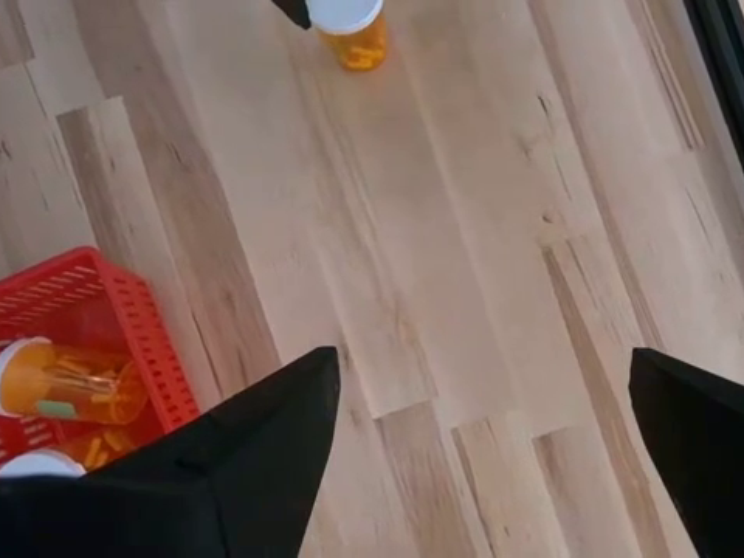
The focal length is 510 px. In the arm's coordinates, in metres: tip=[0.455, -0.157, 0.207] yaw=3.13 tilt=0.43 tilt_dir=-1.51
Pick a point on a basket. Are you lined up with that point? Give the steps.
Basket: pixel (75, 301)
Spot straight below the gripper: (471, 332)
Offset right in the image ≈ -0.249 m
Offset up in the image ≈ 0.020 m
Image right, in the arm's axes = (cos(yaw), sin(yaw)) = (cos(3.13), sin(3.13)) = (-1.000, 0.012)
Image up, in the arm's axes = (-sin(yaw), cos(yaw)) = (-0.012, -1.000)
Move = offset right × image right + offset up × image up = -0.249 × (-1.000, 0.012) + 0.020 × (-0.012, -1.000) = (0.249, -0.023) m
New position = tip + move = (0.455, -0.157) + (0.249, -0.023) = (0.704, -0.180) m
Distance to move = √(0.249² + (-0.023)²) = 0.250 m
Lined up (within 0.02 m)? 0.250 ≥ 0.02, so no
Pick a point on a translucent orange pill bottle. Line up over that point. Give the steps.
Translucent orange pill bottle: pixel (365, 28)
Spot straight below the gripper: (471, 332)
Offset right in the image ≈ -0.059 m
Offset up in the image ≈ 0.167 m
Image right, in the arm's axes = (cos(yaw), sin(yaw)) = (cos(3.13), sin(3.13)) = (-1.000, 0.012)
Image up, in the arm's axes = (-sin(yaw), cos(yaw)) = (-0.012, -1.000)
Move = offset right × image right + offset up × image up = -0.059 × (-1.000, 0.012) + 0.167 × (-0.012, -1.000) = (0.057, -0.168) m
New position = tip + move = (0.455, -0.157) + (0.057, -0.168) = (0.512, -0.325) m
Distance to move = √(0.057² + (-0.168)²) = 0.177 m
Lined up to begin with (within 0.02 m)? 0.177 ≥ 0.02, so no
